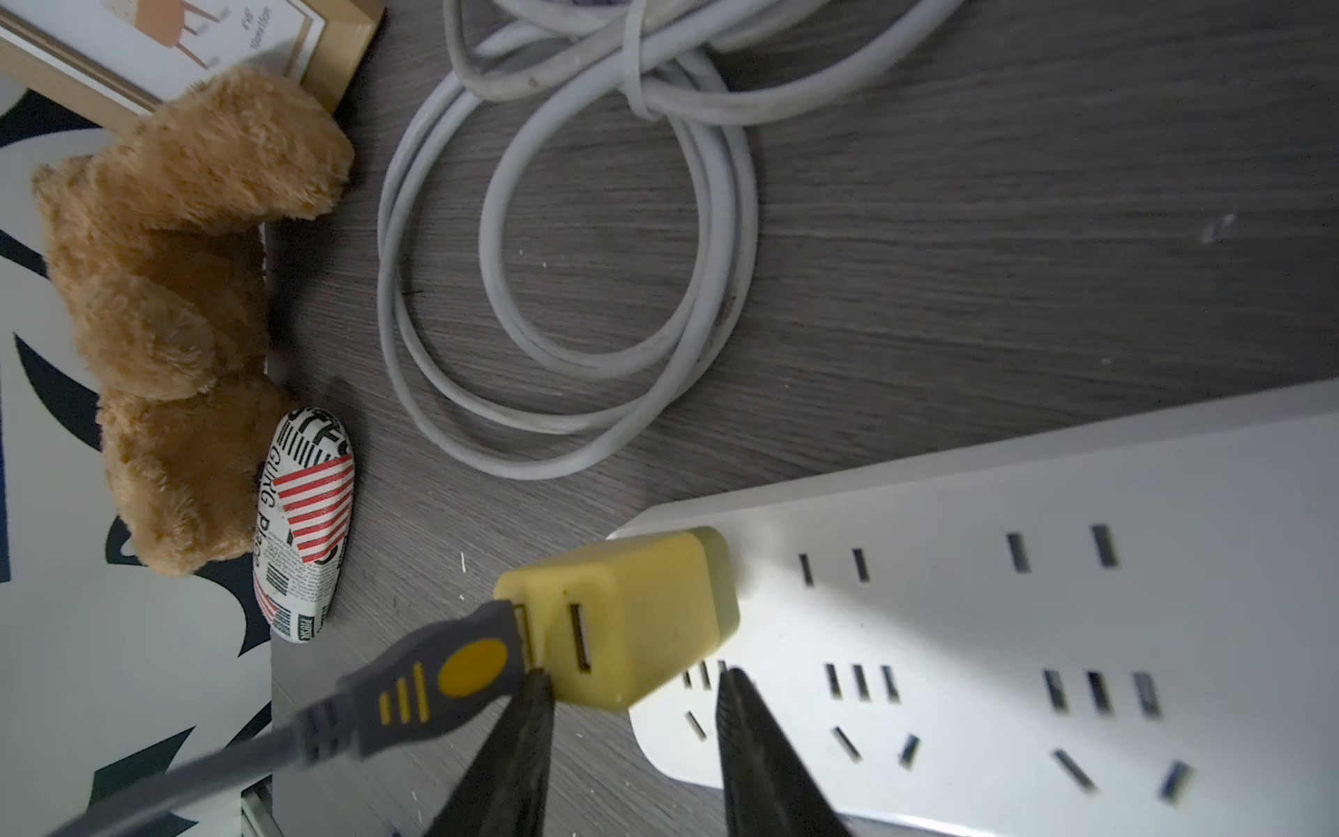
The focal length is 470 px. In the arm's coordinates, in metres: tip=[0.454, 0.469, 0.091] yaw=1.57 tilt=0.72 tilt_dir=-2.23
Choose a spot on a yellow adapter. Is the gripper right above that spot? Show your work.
Yellow adapter: at (632, 615)
Spot straight below the gripper: (648, 689)
Error right in the picture ≈ -0.001 m
Error up in the picture ≈ 0.016 m
Picture right, in the arm's axes = (cos(yaw), sin(yaw)) = (cos(1.57), sin(1.57)) = (0.001, 1.000)
Picture up, in the arm's axes = (-sin(yaw), cos(yaw)) = (-1.000, 0.001)
Move = error right × picture right + error up × picture up = -0.001 × (0.001, 1.000) + 0.016 × (-1.000, 0.001) = (-0.016, -0.001) m
Target = tip + move = (0.454, 0.469) + (-0.016, -0.001) = (0.438, 0.468) m
Length of the move = √((-0.016)² + (-0.001)²) = 0.016 m
Lined up (within 0.02 m)? 0.016 < 0.02, so yes
